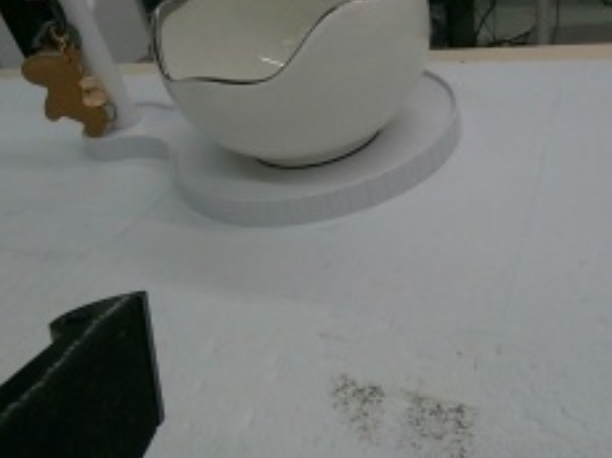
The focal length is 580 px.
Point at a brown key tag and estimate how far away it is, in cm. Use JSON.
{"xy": [78, 101], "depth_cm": 35.8}
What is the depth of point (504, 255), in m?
0.24
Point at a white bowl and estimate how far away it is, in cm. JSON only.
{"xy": [335, 38], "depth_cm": 23.3}
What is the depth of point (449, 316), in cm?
21.7
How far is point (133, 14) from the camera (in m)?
2.33
